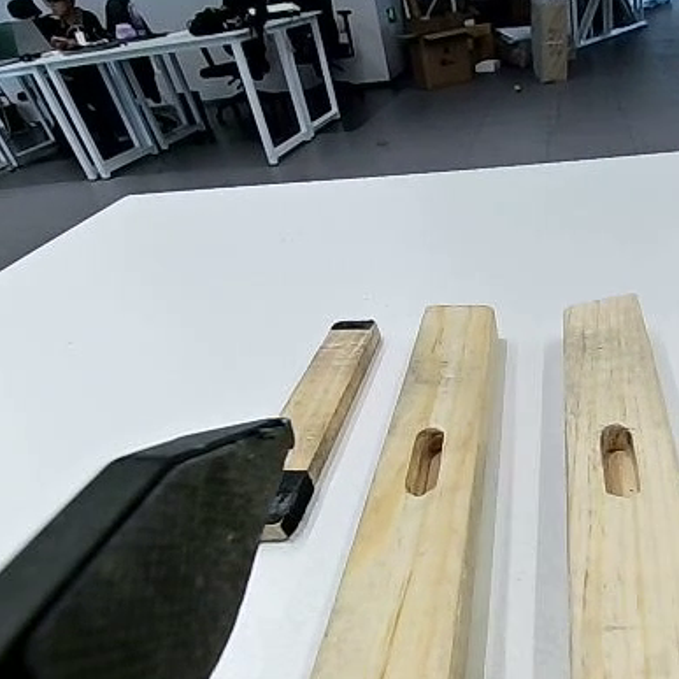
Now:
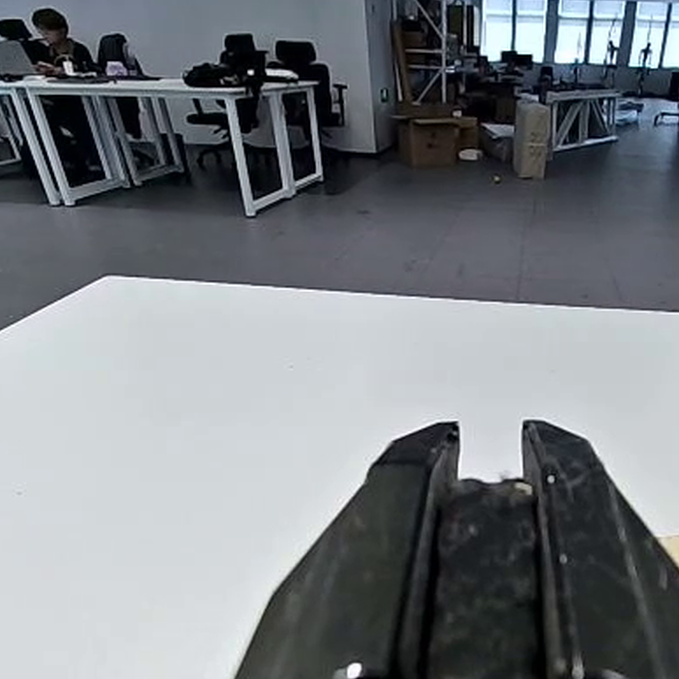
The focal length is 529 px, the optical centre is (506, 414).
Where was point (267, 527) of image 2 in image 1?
[263, 342]
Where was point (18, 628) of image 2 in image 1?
[78, 418]
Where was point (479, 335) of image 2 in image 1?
[453, 193]
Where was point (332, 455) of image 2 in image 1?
[316, 292]
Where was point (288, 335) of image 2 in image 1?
[281, 214]
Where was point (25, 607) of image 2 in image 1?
[82, 406]
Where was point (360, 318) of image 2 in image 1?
[345, 194]
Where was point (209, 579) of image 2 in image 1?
[218, 377]
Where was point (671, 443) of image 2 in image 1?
[618, 251]
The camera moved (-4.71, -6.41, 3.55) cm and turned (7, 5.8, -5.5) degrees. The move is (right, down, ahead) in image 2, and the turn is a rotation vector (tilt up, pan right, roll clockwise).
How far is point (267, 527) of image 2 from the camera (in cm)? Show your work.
Same point in image 1: (263, 342)
Lens distortion: small
Without the rotation = (263, 342) rotated by (-7, -5.8, 5.5) degrees = (204, 378)
Parallax in y = 378 - 527 = -149 px
Pixels from centre = 378 - 414 = -36 px
Depth = (focal length * move down - pixels from centre * move ahead) / parallax = (529 * (-6.41) - (-36) * 3.55) / (-149) = (-3390.89 - (-127.8)) / (-149) = -3263.09 / (-149) = 21.9 cm
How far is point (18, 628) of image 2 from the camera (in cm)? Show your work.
Same point in image 1: (78, 418)
Lens distortion: small
Without the rotation = (78, 418) rotated by (-7, -5.8, 5.5) degrees = (-22, 438)
Parallax in y = 438 - 628 = -190 px
Pixels from centre = 438 - 414 = 24 px
Depth = (focal length * move down - pixels from centre * move ahead) / parallax = (529 * (-6.41) - 24 * 3.55) / (-190) = (-3390.89 - 85.2) / (-190) = -3476.09 / (-190) = 18.3 cm
